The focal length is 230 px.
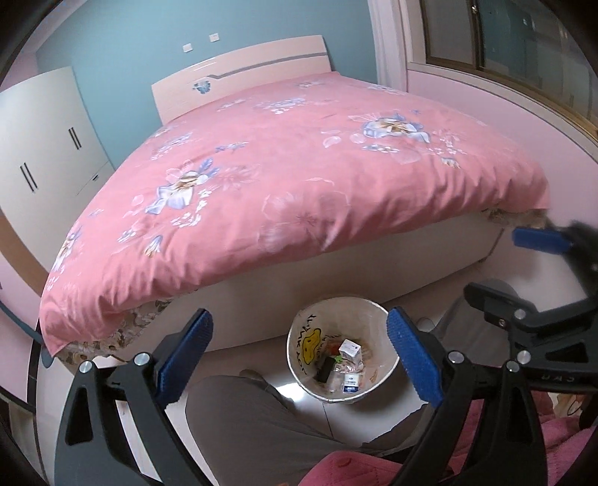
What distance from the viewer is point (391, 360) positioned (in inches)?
17.97

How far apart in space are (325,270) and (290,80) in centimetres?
198.1

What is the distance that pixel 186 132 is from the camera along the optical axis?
110.5cm

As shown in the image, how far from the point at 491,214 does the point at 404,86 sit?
1.90 m

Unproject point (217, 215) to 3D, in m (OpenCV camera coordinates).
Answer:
(-0.145, -0.056, 0.373)

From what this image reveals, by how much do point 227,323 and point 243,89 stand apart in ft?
7.03

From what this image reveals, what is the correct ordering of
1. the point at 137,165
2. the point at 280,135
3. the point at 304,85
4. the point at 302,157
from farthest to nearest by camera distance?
the point at 304,85, the point at 137,165, the point at 280,135, the point at 302,157

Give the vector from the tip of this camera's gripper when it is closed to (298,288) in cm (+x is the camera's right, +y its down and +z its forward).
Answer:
(-0.9, 6.7, 45.4)

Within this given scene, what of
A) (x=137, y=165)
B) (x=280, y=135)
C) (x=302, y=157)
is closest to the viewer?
(x=302, y=157)

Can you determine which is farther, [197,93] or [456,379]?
[197,93]

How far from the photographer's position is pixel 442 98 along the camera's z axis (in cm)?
129.4

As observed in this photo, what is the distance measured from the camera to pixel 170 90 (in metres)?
1.58

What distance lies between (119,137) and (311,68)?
221.2cm

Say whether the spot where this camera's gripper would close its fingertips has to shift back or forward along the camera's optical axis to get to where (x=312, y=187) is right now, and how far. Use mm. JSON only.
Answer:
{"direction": "forward", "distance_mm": 232}

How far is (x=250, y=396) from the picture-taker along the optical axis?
0.29 metres

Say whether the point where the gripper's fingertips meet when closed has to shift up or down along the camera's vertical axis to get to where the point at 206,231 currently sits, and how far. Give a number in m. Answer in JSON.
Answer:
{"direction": "up", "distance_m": 0.062}

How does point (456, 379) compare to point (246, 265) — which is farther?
point (246, 265)

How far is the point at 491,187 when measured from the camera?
0.36 meters

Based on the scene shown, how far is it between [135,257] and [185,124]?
4.658 feet

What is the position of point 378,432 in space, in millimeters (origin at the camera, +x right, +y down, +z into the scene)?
(230, 554, 493)

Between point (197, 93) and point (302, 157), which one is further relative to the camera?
point (197, 93)

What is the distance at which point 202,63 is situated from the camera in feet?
4.95

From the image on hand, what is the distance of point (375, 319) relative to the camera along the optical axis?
53.0 centimetres

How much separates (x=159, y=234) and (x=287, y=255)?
26.2 cm

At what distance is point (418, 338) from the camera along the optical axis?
0.08 metres

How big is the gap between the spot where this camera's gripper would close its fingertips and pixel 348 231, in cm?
25.6

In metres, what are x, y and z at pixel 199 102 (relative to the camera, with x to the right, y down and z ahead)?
(-1.005, -1.431, 1.759)
